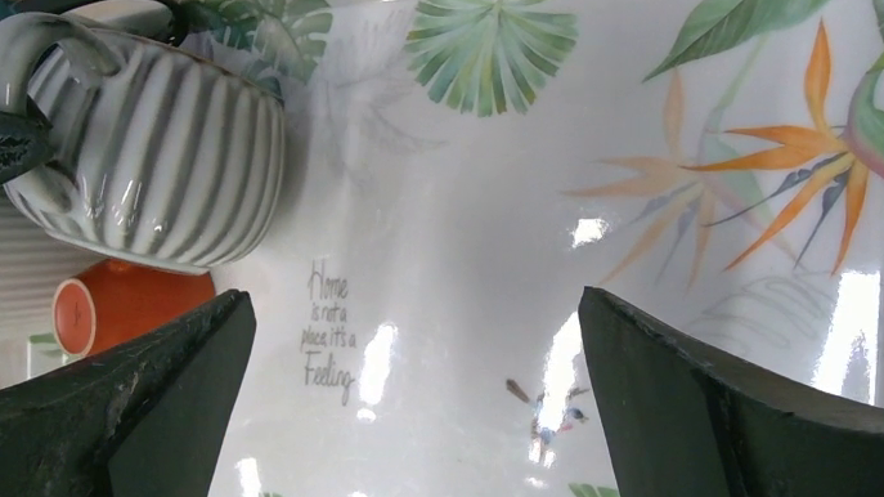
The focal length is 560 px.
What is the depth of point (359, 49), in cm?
24.6
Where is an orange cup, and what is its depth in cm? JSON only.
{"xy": [121, 298], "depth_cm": 25.7}
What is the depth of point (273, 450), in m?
0.27
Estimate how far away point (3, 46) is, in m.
0.15
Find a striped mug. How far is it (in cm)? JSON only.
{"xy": [155, 188], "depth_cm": 19.0}
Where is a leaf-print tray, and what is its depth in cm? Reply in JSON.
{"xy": [632, 103], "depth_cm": 19.4}
